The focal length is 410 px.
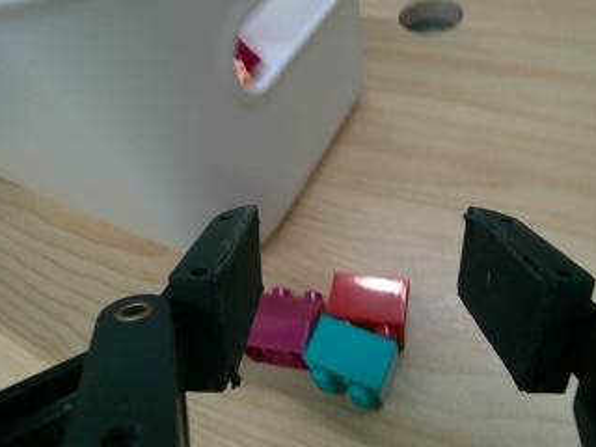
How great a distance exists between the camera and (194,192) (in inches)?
6.36

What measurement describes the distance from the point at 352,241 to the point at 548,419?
115mm

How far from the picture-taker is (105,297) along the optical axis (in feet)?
0.751

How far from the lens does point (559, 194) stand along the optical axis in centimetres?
20.1

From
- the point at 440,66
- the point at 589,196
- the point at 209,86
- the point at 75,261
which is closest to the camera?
the point at 209,86

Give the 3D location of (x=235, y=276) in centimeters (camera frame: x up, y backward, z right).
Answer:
(-1.1, -8.8, -1.3)

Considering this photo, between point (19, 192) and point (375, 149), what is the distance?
247 millimetres

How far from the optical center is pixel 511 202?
0.673ft

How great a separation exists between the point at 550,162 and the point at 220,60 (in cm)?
18.4

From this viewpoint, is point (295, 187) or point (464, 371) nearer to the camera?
point (464, 371)

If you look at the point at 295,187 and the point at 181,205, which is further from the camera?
the point at 295,187

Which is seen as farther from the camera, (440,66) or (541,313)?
(440,66)

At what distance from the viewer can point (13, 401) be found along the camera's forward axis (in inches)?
2.64

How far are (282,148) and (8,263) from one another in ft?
0.635

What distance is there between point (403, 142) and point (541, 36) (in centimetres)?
13.8

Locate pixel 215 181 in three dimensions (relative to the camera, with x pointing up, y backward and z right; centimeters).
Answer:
(1.6, -16.2, -3.2)

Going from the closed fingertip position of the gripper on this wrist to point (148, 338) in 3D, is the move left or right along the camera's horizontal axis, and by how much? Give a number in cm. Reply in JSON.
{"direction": "left", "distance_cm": 4.1}

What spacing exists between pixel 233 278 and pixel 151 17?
75 millimetres

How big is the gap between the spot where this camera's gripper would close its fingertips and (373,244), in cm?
10.0

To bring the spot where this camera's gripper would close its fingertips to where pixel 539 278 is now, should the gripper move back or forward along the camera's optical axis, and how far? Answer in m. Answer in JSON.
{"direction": "back", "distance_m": 0.039}

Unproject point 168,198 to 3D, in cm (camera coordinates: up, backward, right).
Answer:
(1.0, -16.3, -5.1)

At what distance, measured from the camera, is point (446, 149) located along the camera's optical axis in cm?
23.4

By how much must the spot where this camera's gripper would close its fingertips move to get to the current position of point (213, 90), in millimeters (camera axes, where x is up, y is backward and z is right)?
(53, -26, -45)

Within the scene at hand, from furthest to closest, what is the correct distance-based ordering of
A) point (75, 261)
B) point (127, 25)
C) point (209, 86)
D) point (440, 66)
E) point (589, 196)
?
point (440, 66) > point (75, 261) > point (589, 196) > point (209, 86) > point (127, 25)

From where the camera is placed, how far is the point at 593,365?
6.8 cm

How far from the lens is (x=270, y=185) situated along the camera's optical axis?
0.193 meters

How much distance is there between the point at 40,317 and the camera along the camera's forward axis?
231 millimetres
